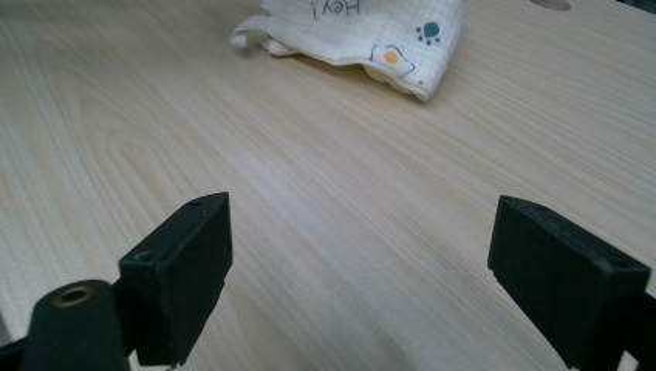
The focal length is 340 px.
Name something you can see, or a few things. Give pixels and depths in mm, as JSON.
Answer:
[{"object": "cloth", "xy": [364, 36], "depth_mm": 224}]

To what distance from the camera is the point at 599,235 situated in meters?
0.172

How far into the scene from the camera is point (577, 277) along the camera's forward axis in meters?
0.068

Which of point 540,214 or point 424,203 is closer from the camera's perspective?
point 540,214

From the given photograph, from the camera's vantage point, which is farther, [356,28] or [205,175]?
[356,28]

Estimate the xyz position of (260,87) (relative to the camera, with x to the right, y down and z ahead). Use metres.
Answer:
(-0.044, -0.065, 0.222)

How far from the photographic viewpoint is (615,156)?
213 mm

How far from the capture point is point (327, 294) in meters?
0.139

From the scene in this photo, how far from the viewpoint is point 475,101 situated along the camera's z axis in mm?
237

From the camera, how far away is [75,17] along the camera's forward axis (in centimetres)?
25.5

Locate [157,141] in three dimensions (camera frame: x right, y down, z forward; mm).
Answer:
(-93, -24, 183)

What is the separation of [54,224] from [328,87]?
0.169m

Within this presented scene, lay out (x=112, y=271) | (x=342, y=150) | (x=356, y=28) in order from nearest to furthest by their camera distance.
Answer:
(x=112, y=271)
(x=342, y=150)
(x=356, y=28)

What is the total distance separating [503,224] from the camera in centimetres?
9.2

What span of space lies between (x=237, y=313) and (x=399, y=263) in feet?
0.237

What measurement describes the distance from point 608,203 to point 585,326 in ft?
0.531

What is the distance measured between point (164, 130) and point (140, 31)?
0.380ft

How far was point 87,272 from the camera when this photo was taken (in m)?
0.135
